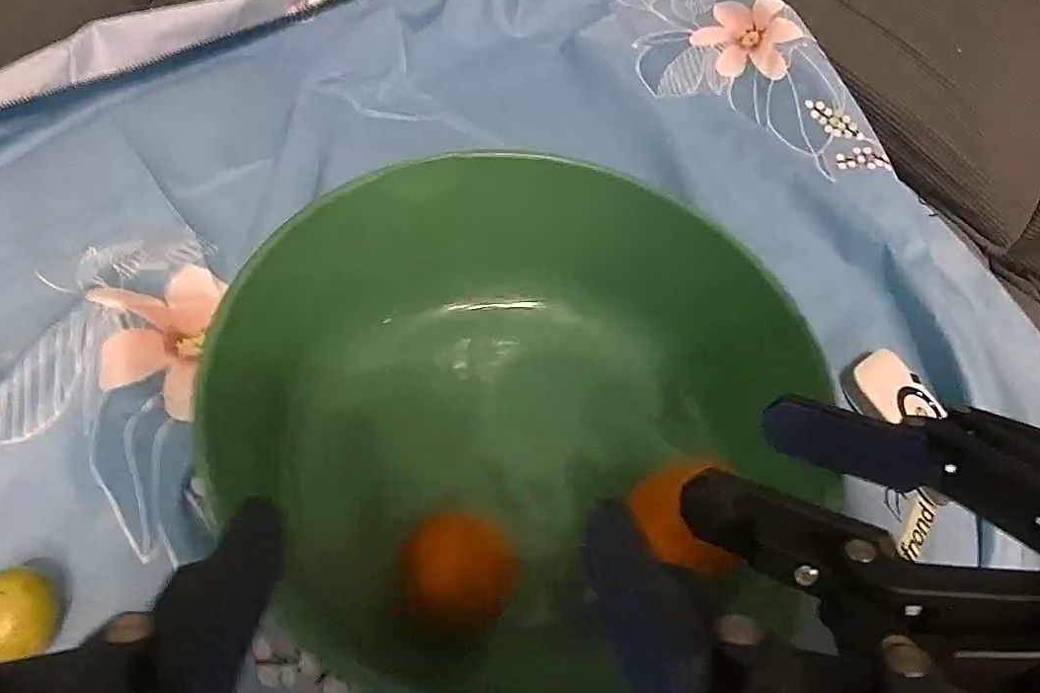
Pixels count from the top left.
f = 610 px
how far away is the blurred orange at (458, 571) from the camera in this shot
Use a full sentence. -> In camera coordinates, the blurred orange at (458, 571) has a depth of 18 cm.
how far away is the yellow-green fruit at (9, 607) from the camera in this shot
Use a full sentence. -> In camera coordinates, the yellow-green fruit at (9, 607) has a depth of 16 cm.
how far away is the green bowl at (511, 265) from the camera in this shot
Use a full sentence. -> In camera coordinates, the green bowl at (511, 265) has a depth of 27 cm.
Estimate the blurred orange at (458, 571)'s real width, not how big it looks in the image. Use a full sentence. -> The span of the blurred orange at (458, 571) from edge to edge is 4 cm.
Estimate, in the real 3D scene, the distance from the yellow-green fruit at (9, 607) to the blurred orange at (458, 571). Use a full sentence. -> As the crow flies, the yellow-green fruit at (9, 607) to the blurred orange at (458, 571) is 16 cm.
